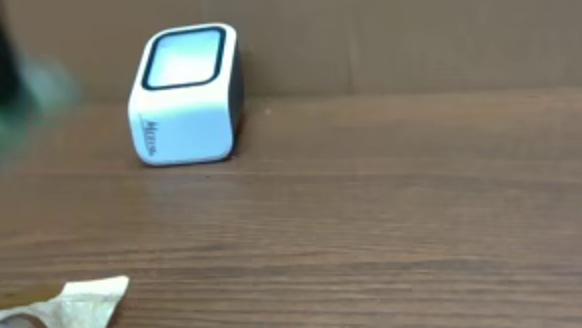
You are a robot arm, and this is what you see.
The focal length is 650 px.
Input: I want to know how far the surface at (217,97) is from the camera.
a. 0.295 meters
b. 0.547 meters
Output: b.
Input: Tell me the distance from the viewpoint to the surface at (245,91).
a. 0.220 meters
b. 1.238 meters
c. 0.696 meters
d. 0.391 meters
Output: c.
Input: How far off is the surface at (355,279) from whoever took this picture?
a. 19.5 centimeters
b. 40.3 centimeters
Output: b.
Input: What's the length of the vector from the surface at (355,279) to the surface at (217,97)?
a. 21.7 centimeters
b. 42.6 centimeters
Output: a.
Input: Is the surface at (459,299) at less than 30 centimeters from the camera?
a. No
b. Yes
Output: a.
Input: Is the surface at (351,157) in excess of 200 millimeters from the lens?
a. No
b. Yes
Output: b.
